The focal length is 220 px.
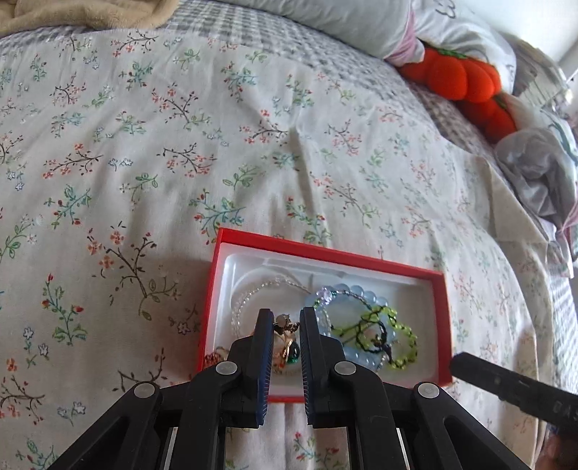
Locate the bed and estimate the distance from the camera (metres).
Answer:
(180, 144), 0.234 metres

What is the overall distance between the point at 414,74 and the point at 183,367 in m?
0.793

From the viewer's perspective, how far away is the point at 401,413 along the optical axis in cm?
6.5

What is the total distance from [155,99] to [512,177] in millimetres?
741

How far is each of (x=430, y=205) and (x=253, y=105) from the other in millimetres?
281

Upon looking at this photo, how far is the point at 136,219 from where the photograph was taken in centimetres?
17.7

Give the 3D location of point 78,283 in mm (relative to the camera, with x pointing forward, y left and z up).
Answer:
(139, 148, -28)

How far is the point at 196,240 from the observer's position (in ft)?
0.627

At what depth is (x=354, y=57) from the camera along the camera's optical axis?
449 mm

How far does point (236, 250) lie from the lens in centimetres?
15.8

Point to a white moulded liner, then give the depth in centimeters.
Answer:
[415, 289], 19.6 centimeters

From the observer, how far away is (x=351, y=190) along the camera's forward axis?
0.926 feet

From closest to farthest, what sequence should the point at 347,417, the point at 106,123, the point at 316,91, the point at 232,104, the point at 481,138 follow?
the point at 347,417
the point at 106,123
the point at 232,104
the point at 316,91
the point at 481,138

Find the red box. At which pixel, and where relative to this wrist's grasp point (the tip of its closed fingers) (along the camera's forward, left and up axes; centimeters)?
[325,253], offset (3.6, -2.3, 2.8)

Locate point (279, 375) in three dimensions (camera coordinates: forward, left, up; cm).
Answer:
(13.7, 0.6, -7.6)

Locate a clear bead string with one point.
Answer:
[249,296]

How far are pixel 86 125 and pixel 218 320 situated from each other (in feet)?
0.812

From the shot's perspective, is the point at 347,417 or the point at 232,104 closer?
the point at 347,417

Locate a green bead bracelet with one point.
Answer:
(404, 339)

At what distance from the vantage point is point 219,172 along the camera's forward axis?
23.1cm

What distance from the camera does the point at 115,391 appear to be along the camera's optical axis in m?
0.122

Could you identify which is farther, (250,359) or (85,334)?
(85,334)
